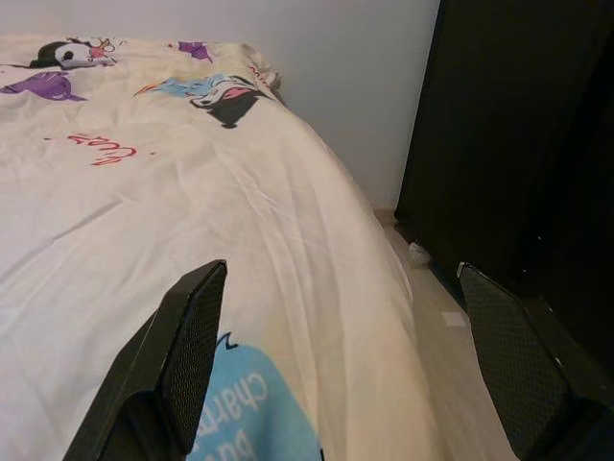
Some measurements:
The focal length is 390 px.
farther item, the duvet at (x=193, y=211) vs the surface at (x=408, y=79)	The surface at (x=408, y=79)
